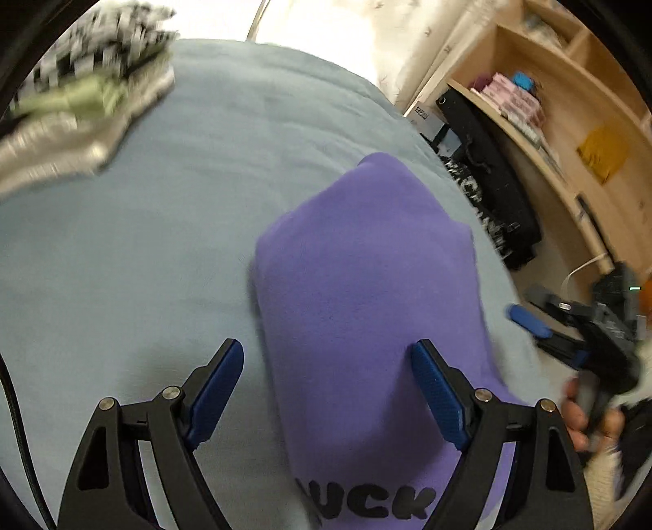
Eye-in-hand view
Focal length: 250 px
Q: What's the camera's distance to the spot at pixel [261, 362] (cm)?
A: 16.8
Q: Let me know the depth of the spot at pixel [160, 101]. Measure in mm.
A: 258
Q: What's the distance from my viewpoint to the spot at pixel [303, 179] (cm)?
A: 29.7
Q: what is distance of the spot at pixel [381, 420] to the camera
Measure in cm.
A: 10.1
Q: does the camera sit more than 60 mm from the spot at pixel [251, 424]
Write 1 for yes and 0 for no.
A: 1
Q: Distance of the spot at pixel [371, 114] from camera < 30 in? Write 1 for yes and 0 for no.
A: 1
